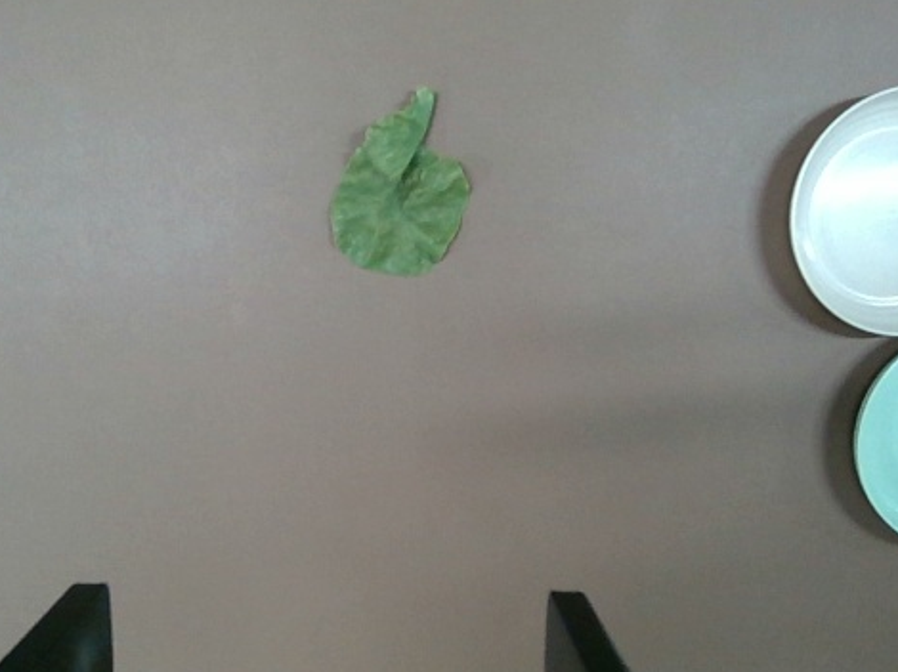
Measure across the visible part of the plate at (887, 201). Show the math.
Physical size ~ 19.3 cm
Opposite edges: (886, 92), (886, 333)
Size in the image = 333 - 92 = 241 px
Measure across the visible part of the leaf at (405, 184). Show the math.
Physical size ~ 10.0 cm
Opposite edges: (351, 157), (462, 212)
Size in the image = sqrt((462 - 351)**2 + (212 - 157)**2) = 124 px
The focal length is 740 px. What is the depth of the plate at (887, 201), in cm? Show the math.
Distance = focal length * physical size / size in the image = 740 * 19.3 / 241 = 59.3 cm
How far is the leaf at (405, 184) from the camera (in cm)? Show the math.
Distance = focal length * physical size / size in the image = 740 * 10.0 / 124 = 59.7 cm
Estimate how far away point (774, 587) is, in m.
0.653
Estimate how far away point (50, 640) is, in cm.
12.6
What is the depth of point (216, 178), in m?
0.599
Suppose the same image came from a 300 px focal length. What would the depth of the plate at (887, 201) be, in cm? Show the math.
Distance = focal length * physical size / size in the image = 300 * 19.3 / 241 = 24.0 cm
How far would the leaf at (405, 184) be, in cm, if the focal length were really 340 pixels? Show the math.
Distance = focal length * physical size / size in the image = 340 * 10.0 / 124 = 27.4 cm
